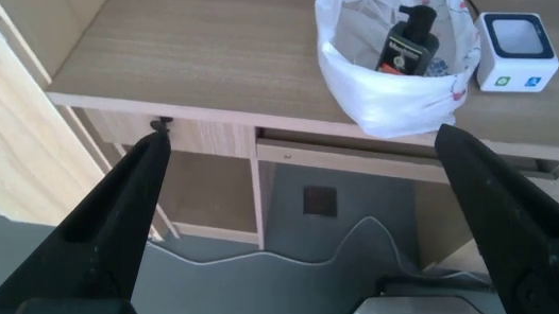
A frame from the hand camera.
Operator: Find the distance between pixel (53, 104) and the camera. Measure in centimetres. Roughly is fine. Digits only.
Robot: 55
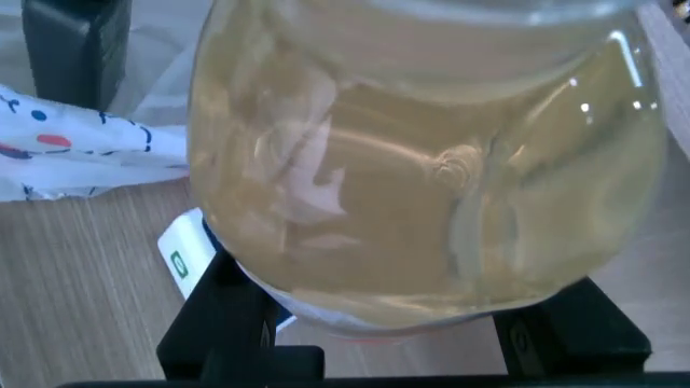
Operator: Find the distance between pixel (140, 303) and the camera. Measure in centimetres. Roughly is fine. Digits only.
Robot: 23
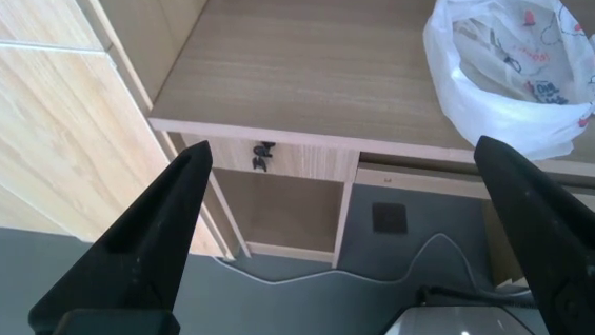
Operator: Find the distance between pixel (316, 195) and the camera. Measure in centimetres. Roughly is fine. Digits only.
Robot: 109
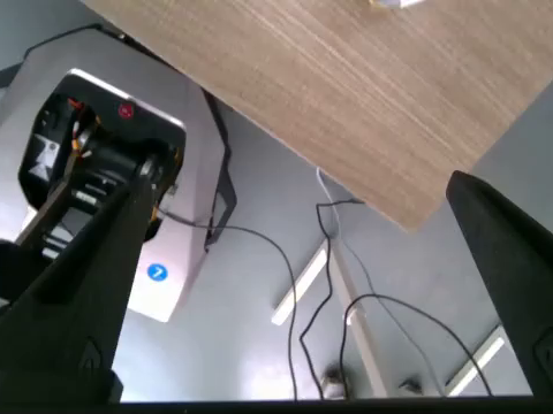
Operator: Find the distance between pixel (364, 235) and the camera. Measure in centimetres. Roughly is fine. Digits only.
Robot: 114
